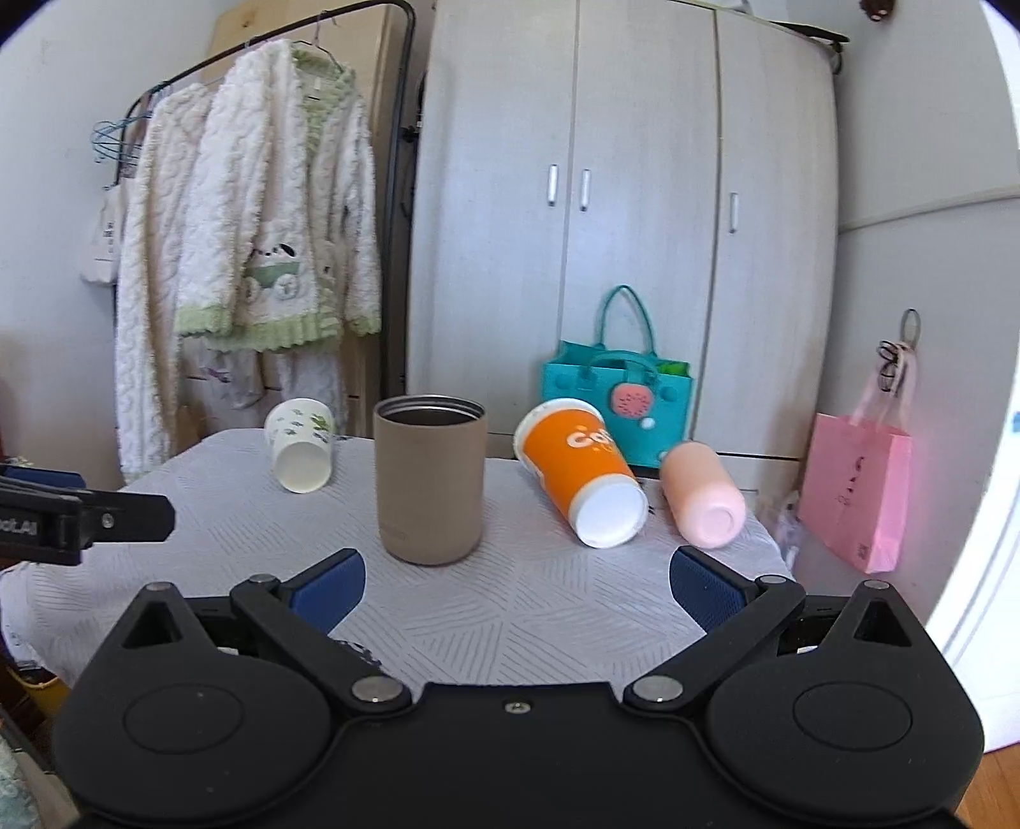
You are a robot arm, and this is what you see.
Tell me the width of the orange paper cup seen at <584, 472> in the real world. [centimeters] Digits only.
6.8
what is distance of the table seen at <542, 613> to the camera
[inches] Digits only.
10.8
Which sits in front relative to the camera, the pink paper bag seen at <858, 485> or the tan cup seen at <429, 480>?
tan cup
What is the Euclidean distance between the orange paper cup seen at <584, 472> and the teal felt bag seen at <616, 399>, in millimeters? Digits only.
551
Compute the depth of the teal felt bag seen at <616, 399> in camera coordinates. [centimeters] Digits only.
87.4
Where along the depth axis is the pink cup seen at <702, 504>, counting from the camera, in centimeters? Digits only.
34.2
